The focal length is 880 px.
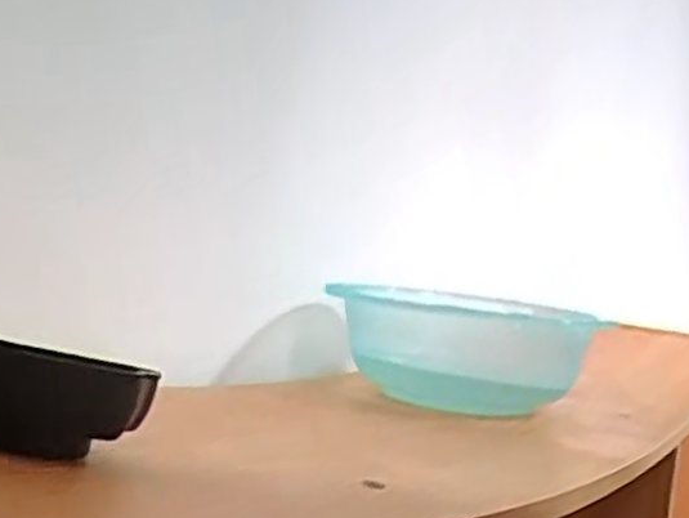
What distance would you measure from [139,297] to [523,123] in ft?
1.055

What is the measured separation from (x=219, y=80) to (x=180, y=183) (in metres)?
0.067

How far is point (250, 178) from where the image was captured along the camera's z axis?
1.557 feet

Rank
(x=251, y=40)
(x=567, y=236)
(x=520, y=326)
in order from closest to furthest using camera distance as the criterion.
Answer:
1. (x=251, y=40)
2. (x=520, y=326)
3. (x=567, y=236)

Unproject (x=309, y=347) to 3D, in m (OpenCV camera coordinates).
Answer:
(-0.027, 0.069, 0.691)

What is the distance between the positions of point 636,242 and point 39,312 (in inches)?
21.55

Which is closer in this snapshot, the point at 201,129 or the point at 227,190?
the point at 201,129

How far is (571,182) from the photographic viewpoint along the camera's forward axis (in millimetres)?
723

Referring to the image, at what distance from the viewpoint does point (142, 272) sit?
0.468 meters

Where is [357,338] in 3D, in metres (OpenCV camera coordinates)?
(0.009, 0.054, 0.598)

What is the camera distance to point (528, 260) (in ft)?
2.369

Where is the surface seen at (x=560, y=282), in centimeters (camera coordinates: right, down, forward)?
(18.3, 2.0, 75.6)

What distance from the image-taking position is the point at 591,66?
2.245 feet

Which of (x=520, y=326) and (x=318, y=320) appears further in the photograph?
(x=318, y=320)

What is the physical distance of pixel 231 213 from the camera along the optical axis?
486 millimetres

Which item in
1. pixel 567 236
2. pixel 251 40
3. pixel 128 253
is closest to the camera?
pixel 251 40

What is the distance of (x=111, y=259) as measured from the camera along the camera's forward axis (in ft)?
1.447

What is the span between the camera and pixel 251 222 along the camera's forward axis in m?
0.510

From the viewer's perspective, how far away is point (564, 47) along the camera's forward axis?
65.3 cm

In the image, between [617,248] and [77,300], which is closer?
[77,300]

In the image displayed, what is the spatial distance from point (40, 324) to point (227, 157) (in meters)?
0.134

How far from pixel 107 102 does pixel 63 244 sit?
0.113 meters

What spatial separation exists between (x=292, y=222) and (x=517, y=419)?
19.2cm
